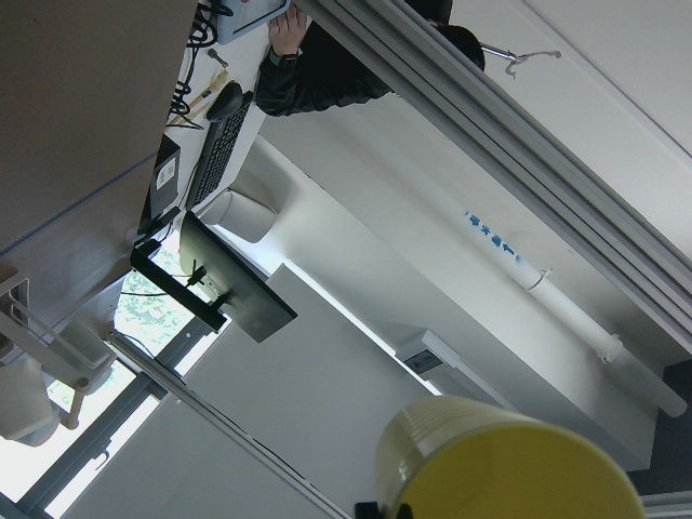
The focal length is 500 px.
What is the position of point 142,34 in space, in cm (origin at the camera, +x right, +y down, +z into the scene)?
(-21.3, -23.8, 52.3)

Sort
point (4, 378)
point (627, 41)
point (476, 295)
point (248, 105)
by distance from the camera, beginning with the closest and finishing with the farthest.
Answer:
point (4, 378) < point (248, 105) < point (627, 41) < point (476, 295)

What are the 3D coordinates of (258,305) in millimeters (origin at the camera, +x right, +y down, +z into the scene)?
(-197, 97, 1134)

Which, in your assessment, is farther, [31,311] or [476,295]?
[476,295]

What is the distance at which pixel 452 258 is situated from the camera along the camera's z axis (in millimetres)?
2571

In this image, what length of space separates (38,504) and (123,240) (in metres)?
1.945

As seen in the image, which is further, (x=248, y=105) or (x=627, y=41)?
(x=627, y=41)

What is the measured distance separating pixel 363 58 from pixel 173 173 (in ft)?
2.137

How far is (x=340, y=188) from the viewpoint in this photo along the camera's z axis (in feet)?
8.087

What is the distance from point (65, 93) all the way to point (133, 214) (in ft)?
1.371

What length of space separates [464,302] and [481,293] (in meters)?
0.123

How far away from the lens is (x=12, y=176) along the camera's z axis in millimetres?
511

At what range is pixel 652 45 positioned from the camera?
6.667ft

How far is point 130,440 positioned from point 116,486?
0.634 ft

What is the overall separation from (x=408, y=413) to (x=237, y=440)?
126.5 cm

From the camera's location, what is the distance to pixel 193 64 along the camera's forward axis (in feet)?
2.953

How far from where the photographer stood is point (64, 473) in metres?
2.308

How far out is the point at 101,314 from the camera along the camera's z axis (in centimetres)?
117.3

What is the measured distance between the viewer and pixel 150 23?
522 mm

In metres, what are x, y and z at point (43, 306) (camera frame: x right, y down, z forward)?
(-0.507, 0.074, 0.840)

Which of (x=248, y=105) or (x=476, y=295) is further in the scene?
(x=476, y=295)

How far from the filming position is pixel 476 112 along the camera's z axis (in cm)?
46.4

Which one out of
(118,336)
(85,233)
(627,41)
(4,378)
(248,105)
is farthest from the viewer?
(627,41)
